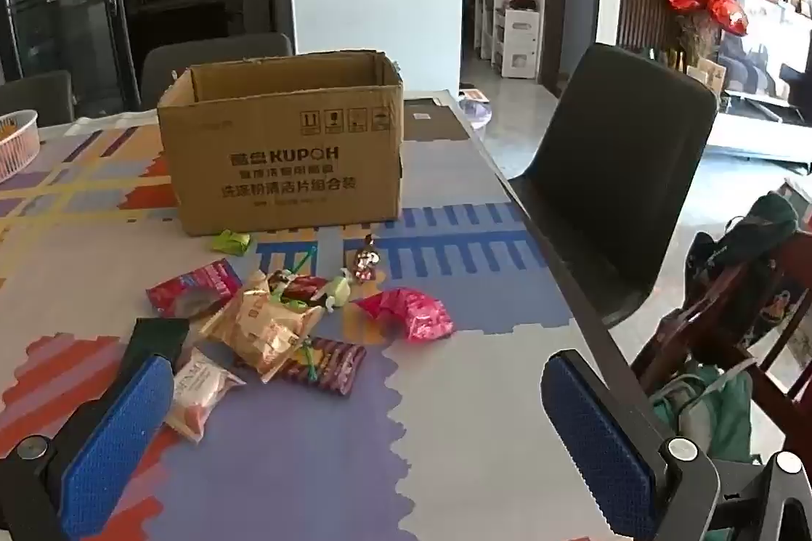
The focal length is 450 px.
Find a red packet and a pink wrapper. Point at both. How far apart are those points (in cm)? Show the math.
Red packet: at (195, 288), depth ≈ 36.9 cm
Pink wrapper: at (409, 311), depth ≈ 32.0 cm
Difference in the image plane ≈ 18.0 cm
Depth difference = 36.9 - 32.0 = 4.9 cm
Straight-line distance = sqrt(difference in the image plane^2 + depth difference^2) = sqrt(18.0^2 + 4.9^2) = 18.7 cm
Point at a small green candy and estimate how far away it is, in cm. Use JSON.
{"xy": [230, 241], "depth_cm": 43.1}
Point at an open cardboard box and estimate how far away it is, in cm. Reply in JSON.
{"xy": [285, 147], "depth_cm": 40.9}
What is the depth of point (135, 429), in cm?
8.1
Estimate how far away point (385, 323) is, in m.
0.352
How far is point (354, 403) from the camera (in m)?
0.289
